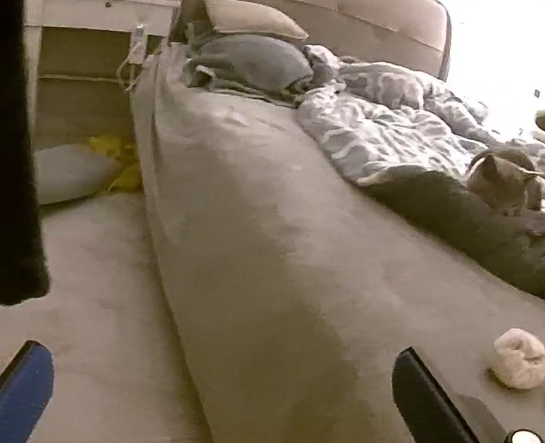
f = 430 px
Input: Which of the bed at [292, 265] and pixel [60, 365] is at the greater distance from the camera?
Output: pixel [60, 365]
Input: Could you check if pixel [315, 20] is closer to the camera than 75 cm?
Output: no
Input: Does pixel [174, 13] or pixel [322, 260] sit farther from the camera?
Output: pixel [174, 13]
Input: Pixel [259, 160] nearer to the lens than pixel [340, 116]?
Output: yes
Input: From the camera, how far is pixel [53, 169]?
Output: 121.9 cm
